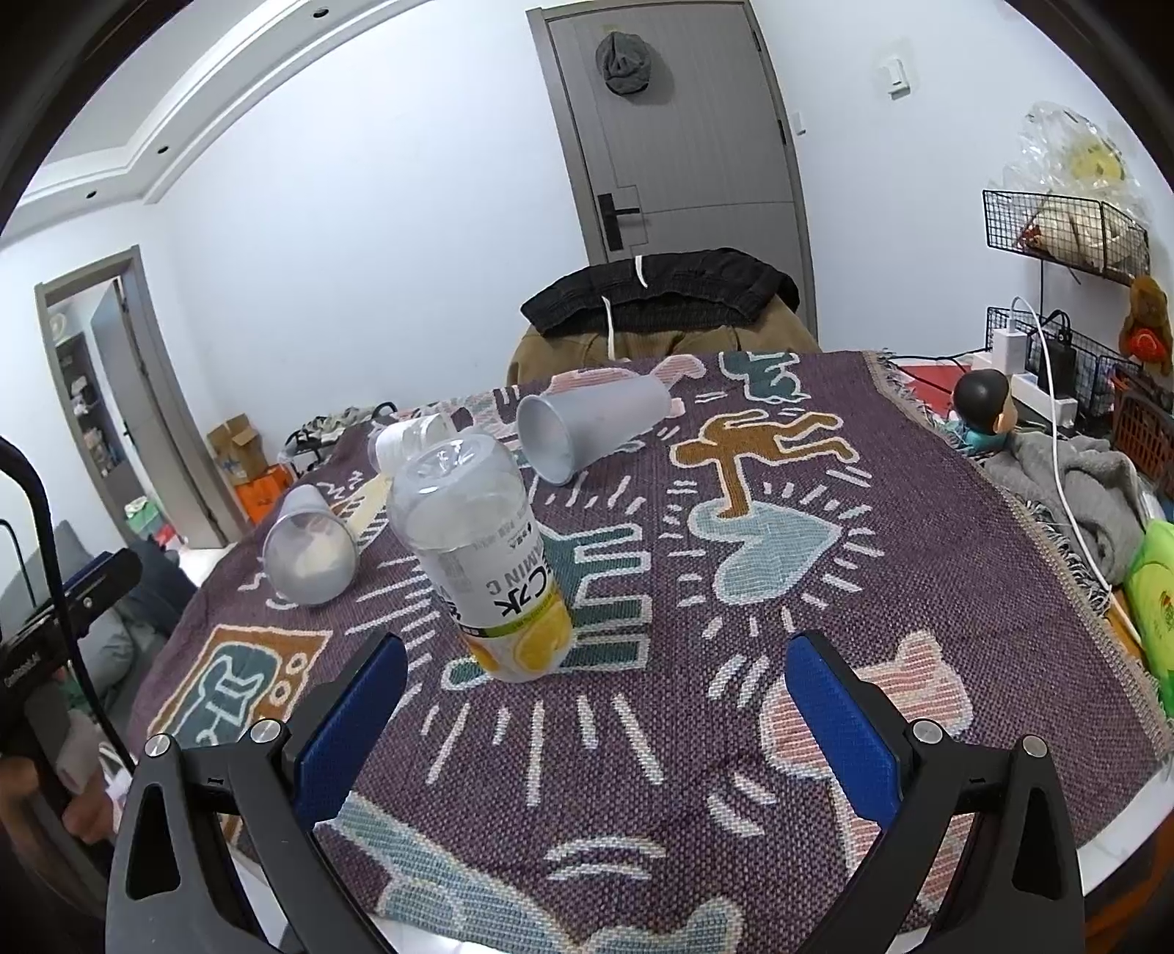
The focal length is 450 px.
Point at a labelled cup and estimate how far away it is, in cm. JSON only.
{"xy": [572, 428], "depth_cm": 37.0}
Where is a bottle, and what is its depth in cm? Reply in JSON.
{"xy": [458, 505], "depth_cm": 18.2}
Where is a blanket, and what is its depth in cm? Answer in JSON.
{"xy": [642, 800], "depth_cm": 16.8}
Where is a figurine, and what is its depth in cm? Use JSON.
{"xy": [976, 392], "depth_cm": 27.4}
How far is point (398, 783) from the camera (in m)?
0.19
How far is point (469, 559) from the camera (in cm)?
18.7
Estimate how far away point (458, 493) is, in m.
0.18
